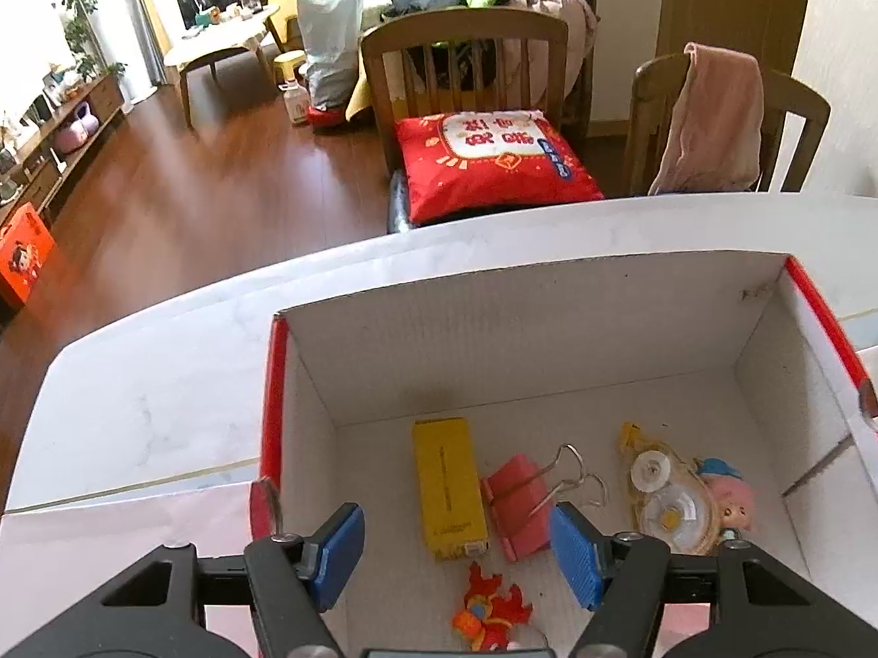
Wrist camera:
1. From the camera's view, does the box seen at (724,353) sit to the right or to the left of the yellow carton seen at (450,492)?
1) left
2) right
2)
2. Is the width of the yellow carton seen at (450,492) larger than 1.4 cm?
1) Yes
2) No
1)
